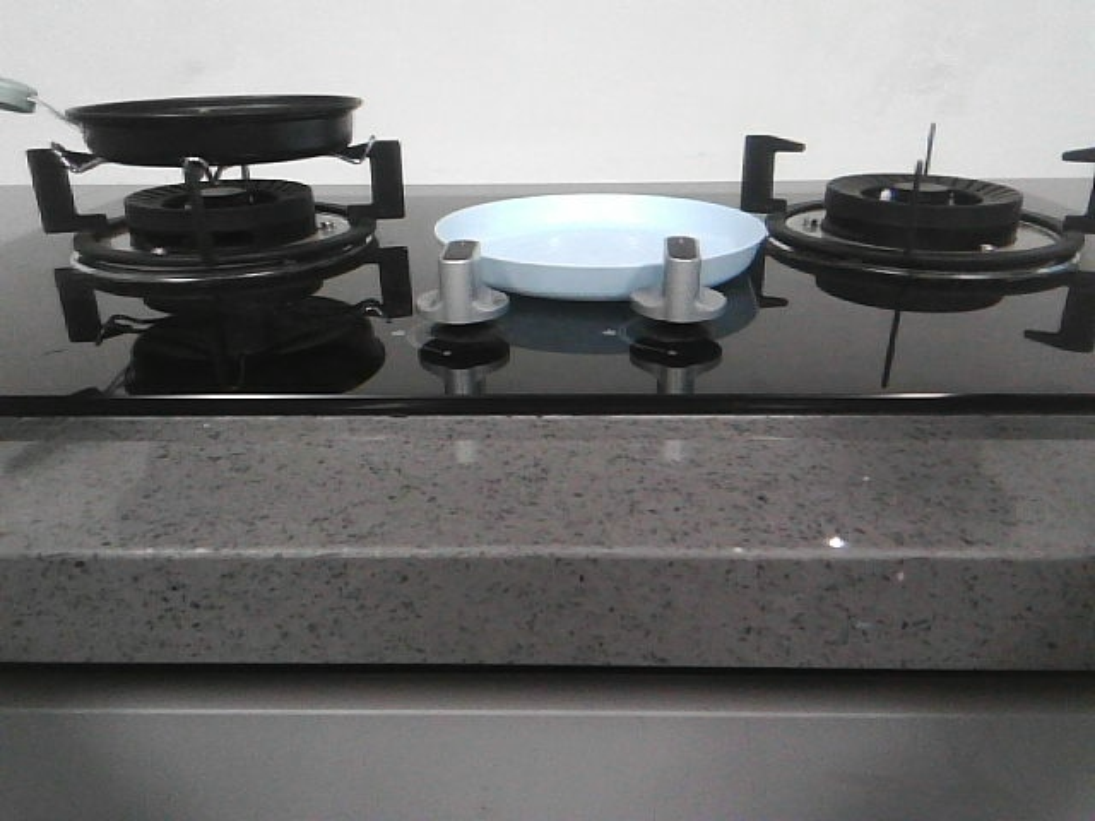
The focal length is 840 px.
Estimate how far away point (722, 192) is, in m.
0.783
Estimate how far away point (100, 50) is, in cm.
75.7
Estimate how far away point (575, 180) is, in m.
0.784
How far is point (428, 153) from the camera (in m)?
0.781
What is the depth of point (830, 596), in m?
0.238
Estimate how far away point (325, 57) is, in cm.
75.4
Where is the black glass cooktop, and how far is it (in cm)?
(789, 339), 83.5 cm
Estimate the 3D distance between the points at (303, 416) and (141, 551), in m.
0.088
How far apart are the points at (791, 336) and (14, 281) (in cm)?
77.2
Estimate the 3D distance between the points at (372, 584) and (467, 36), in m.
0.633
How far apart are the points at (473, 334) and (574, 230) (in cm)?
21.6
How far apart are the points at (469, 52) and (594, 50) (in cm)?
11.1
